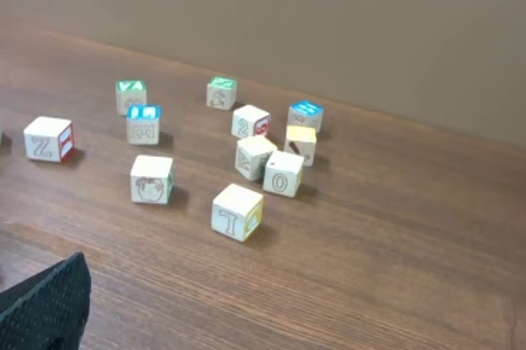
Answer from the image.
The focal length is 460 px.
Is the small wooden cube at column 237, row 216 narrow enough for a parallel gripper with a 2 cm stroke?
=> no
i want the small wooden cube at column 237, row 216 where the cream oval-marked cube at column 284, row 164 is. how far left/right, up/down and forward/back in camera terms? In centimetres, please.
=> 3.2 cm to the right, then 3.4 cm up, then 6.6 cm forward
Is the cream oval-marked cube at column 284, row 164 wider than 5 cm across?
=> no
